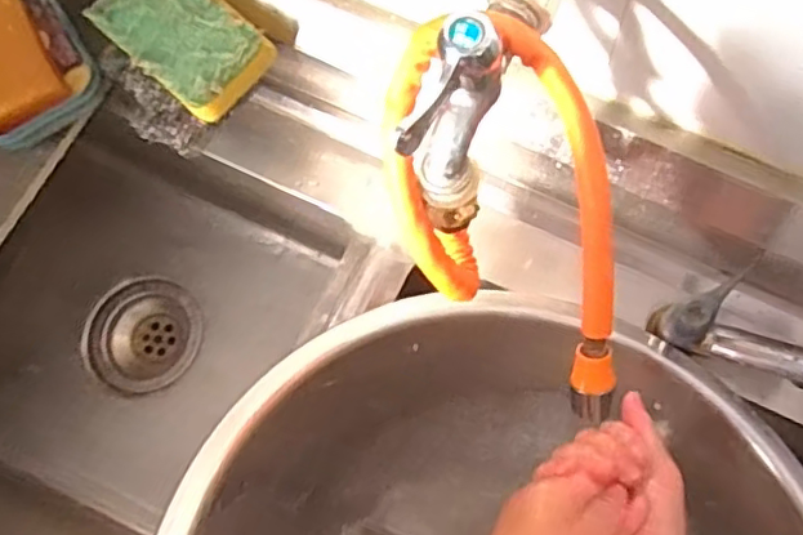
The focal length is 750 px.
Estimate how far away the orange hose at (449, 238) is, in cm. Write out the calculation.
Edges: (555, 54), (573, 413)
Actual size ≈ 18.0 cm
Apparent size = √((573 − 555)² + (413 − 54)²) = 359 px
Depth = focal length × actual size ÷ apparent size = 750 × 18.0 ÷ 359 = 37.6 cm
